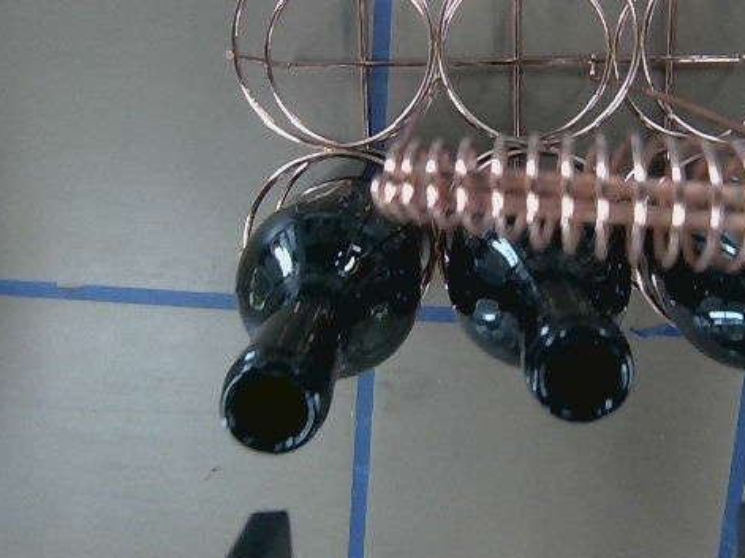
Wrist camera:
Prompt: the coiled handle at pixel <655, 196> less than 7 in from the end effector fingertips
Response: Yes.

